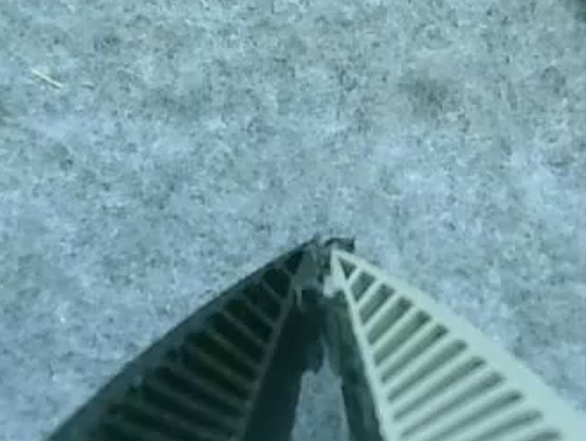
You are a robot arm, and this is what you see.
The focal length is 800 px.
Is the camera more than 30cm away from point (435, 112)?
No.
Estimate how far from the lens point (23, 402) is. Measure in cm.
14.3
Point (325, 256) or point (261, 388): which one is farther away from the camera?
point (325, 256)
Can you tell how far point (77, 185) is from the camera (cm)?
14.2
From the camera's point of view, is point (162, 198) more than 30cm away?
No.
